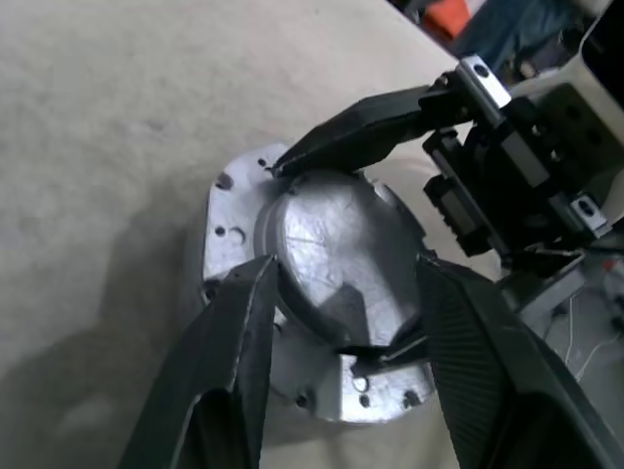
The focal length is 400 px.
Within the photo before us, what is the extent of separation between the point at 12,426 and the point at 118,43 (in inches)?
5.99

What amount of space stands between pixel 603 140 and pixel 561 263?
0.041 meters

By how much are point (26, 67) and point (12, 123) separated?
0.028 meters

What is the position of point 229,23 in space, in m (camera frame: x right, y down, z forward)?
(-0.048, -0.122, 0.228)

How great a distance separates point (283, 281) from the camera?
11.5 centimetres

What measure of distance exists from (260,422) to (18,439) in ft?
0.182

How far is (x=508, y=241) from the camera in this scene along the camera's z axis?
0.137m

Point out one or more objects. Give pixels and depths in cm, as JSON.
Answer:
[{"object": "motor housing", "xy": [252, 184], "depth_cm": 13.2}]

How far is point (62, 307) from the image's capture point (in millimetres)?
105

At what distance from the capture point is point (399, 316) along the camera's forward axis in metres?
0.129

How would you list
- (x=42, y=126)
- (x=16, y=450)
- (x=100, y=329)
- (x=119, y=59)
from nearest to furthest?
(x=16, y=450), (x=100, y=329), (x=42, y=126), (x=119, y=59)

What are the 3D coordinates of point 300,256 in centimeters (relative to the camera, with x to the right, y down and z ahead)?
(-0.3, 0.7, 11.9)

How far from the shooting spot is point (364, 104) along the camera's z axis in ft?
0.461

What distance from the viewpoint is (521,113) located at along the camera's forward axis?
0.433 feet

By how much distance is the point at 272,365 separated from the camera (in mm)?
106

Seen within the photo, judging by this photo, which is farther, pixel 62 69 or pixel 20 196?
pixel 62 69

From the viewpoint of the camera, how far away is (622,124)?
122 mm

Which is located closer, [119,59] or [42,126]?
[42,126]
